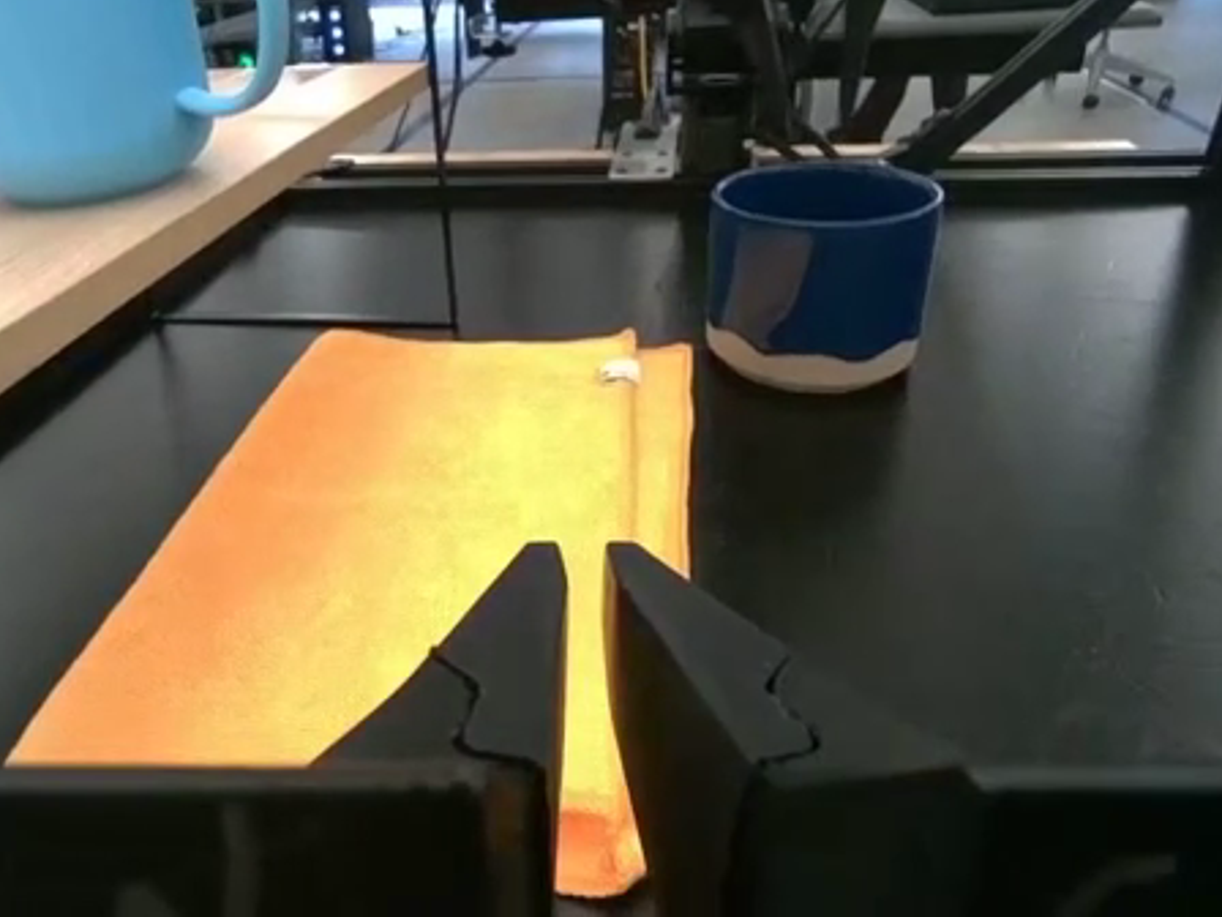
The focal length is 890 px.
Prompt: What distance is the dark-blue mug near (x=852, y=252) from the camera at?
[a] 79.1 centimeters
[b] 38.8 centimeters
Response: [b] 38.8 centimeters

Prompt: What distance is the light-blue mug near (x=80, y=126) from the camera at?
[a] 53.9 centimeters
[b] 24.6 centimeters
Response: [b] 24.6 centimeters

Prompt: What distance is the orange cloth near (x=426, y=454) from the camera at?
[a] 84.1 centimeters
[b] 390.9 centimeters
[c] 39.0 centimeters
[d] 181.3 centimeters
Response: [c] 39.0 centimeters

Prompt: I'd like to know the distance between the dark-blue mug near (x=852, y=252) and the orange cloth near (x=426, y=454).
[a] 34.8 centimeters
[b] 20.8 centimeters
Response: [b] 20.8 centimeters

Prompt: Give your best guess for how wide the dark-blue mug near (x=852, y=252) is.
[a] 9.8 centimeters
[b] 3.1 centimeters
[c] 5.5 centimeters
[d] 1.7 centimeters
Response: [a] 9.8 centimeters

